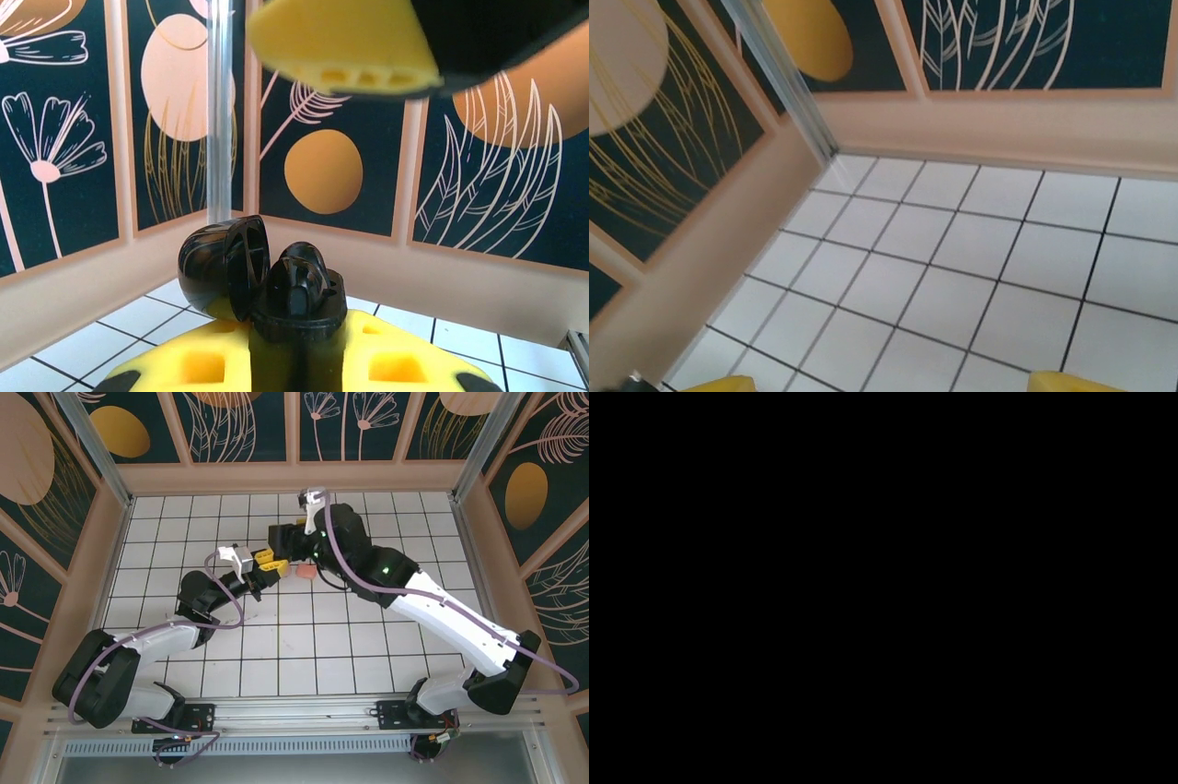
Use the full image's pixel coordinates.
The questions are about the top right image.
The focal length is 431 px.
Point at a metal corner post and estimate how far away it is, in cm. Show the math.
Location: (767, 54)
Edge pixels: (764, 71), (791, 55)
Span in pixels = sqrt((791 - 764)^2 + (71 - 55)^2) = 31 px
True span ≈ 5.6 cm
Depth = focal length * true span / span in pixels = 431 * 5.6 / 31 = 77.9 cm
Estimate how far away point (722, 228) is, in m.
0.745
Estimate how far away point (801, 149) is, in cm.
86.2
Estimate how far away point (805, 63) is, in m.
0.755
